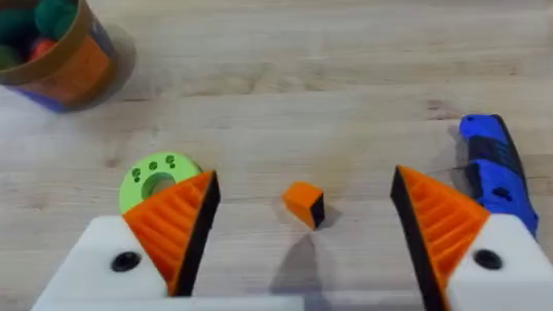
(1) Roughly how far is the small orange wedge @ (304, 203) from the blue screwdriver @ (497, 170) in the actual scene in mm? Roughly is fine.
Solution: 190
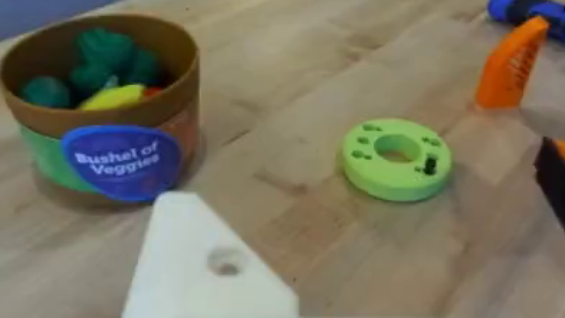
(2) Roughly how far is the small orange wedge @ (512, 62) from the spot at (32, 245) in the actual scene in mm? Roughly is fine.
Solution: 425
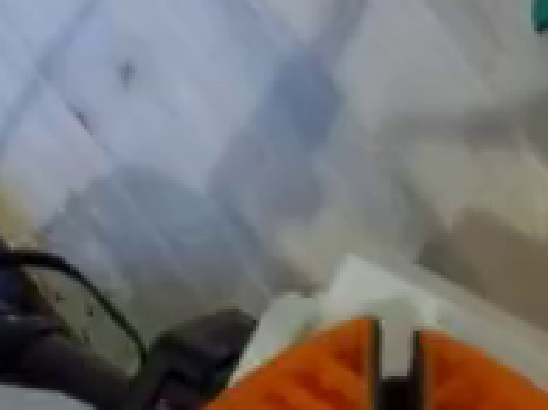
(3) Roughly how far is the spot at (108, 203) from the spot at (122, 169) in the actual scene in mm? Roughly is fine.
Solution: 15
